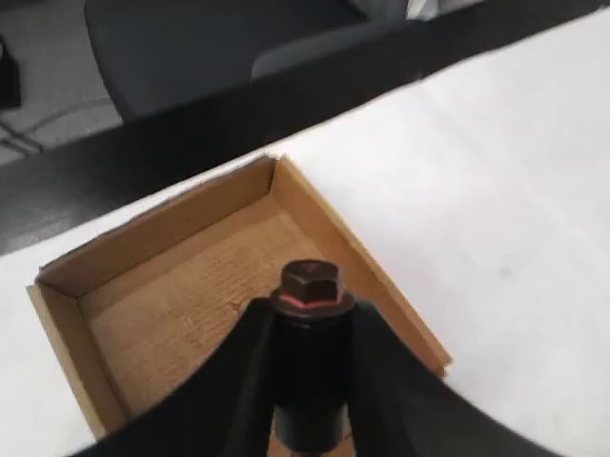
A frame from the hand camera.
### What distance separates the spot at (x=439, y=401) from the camera? No need to be exact. Use a full sentence.
The range from the camera to the spot at (x=439, y=401) is 7 centimeters.

### How far away does the spot at (x=42, y=305) sit from the point where this was shot? No need to be exact. Use a full sentence.
From the lens, the spot at (x=42, y=305) is about 24 centimeters away.

### Relative to the camera, is the cardboard box at pixel (x=356, y=252) farther off than the black sleeve at pixel (x=307, y=419)?
Yes.

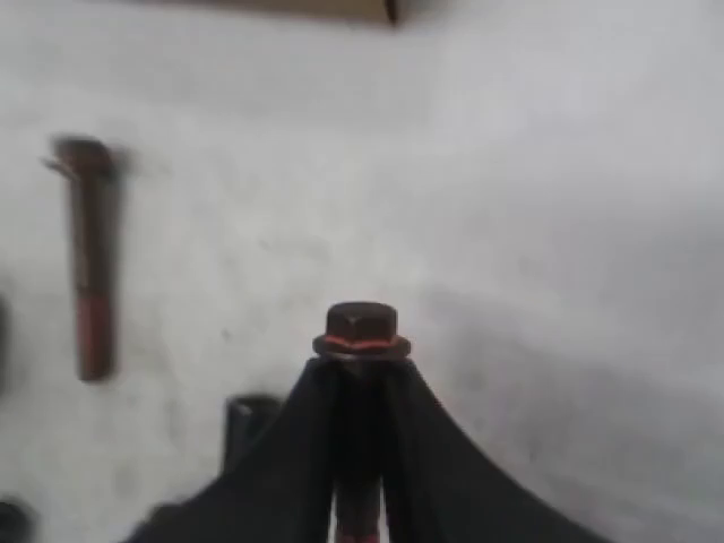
### What distance separates the rust-red bolt at pixel (x=362, y=332) from the camera? No need to be exact. Use a full sentence.
The range from the camera to the rust-red bolt at pixel (x=362, y=332) is 11 centimeters.

### How far away does the spot at (x=273, y=321) sit from the point where this was shot? No need to be exact. Use a full sentence.
From the lens, the spot at (x=273, y=321) is about 19 centimeters away.

### Relative to the camera, is the spot at (x=671, y=453) farther off than the spot at (x=88, y=17)?
No.

